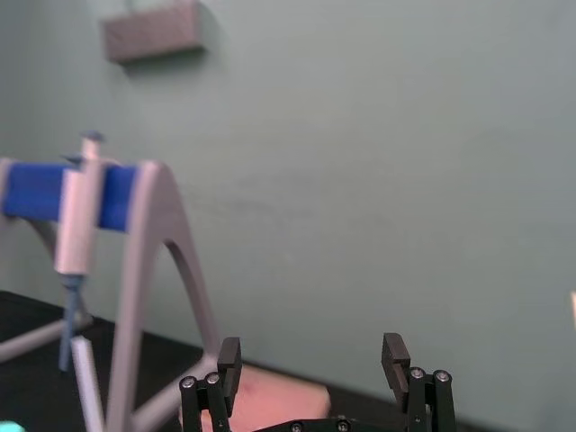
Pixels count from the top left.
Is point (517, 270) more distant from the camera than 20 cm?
Yep

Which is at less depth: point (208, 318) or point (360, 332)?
Point (208, 318), by the look of it.

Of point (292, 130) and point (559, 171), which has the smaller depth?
Point (559, 171) is closest.

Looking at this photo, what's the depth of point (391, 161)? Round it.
Maybe 62 cm.

